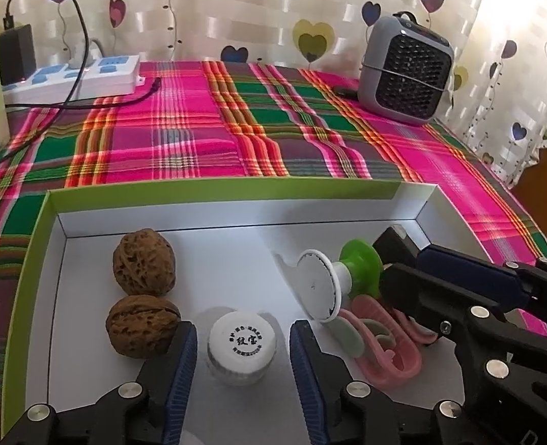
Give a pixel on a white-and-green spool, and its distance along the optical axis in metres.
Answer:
(337,275), 0.133 metres

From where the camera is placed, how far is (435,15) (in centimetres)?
43.9

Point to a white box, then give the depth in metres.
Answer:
(243, 213), 0.169 metres

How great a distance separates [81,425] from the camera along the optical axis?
5.6cm

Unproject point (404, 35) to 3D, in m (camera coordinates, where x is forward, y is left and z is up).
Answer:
(0.289, -0.153, 0.213)

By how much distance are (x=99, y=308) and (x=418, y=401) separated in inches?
6.27

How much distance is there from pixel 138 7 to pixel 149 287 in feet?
1.344

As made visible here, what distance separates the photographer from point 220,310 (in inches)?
5.43

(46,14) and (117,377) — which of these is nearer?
(117,377)

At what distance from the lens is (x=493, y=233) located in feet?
0.805

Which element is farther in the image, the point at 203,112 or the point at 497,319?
the point at 203,112

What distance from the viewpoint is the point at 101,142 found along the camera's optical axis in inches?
8.22

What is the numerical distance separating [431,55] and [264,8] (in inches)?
9.71

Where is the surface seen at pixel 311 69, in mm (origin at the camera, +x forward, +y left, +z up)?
(480, -68, 257)

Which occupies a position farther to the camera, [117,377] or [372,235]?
[372,235]

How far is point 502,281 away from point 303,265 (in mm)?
94

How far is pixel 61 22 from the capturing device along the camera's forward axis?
12.39 inches

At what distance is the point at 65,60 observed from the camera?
35.8cm

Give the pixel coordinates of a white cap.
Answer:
(241,355)

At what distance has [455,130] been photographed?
0.612 meters
